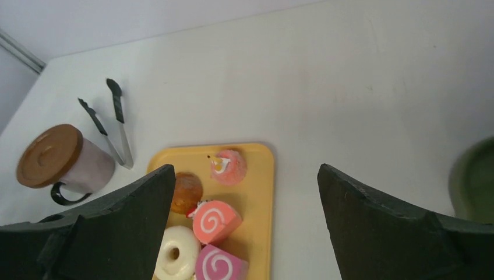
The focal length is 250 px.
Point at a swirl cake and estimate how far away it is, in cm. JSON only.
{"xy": [214, 220], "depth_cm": 32.7}
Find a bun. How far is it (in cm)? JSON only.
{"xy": [186, 191], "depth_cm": 37.4}
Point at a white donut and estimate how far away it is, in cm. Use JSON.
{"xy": [173, 251], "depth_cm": 33.5}
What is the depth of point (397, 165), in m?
0.335
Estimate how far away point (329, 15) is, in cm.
52.2
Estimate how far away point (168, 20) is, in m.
0.620
